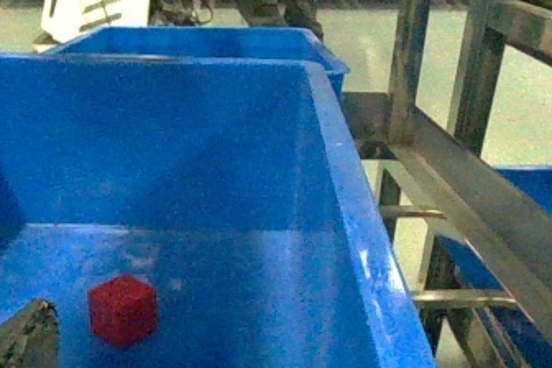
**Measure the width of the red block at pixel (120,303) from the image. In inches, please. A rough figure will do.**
Roughly 2in.

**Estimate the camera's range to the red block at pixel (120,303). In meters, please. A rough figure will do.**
Roughly 0.47m.

